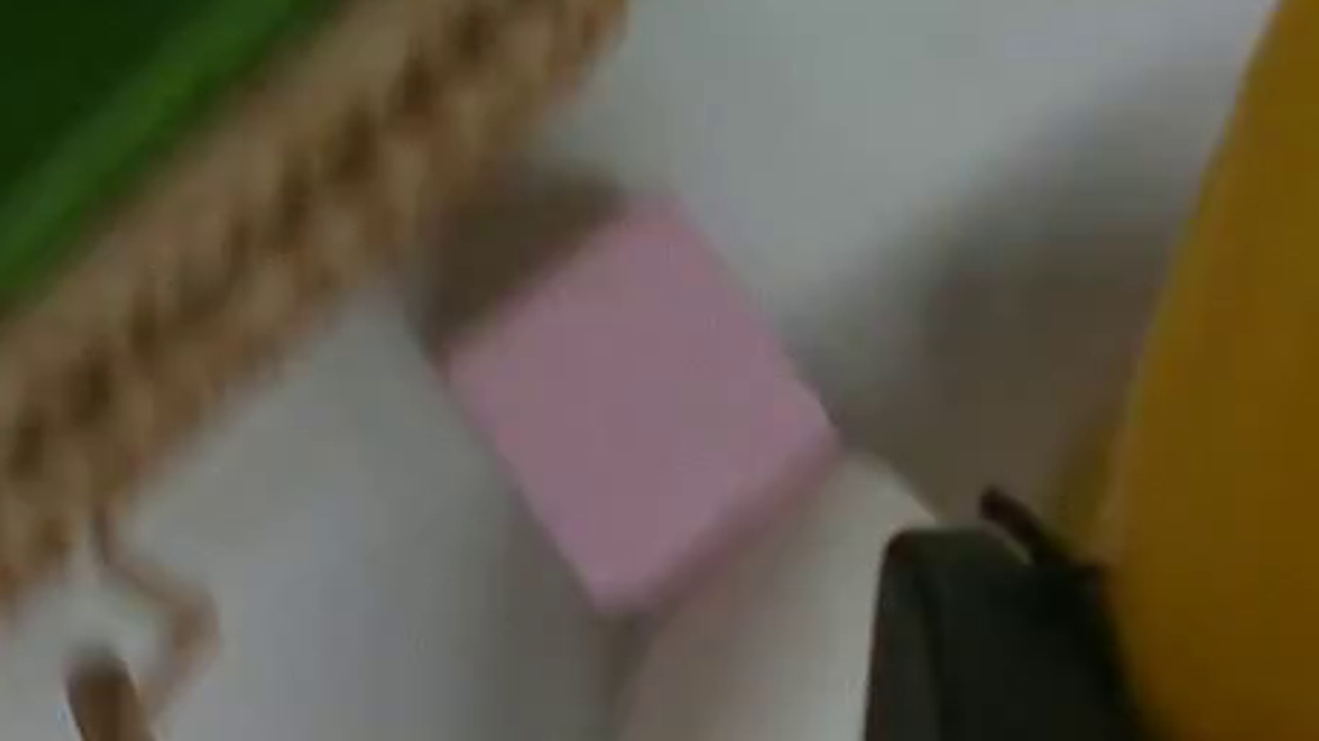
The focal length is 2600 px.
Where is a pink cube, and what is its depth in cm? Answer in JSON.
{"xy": [647, 413], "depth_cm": 31.7}
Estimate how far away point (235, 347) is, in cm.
22.9
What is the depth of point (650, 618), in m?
0.344
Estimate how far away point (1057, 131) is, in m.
0.352
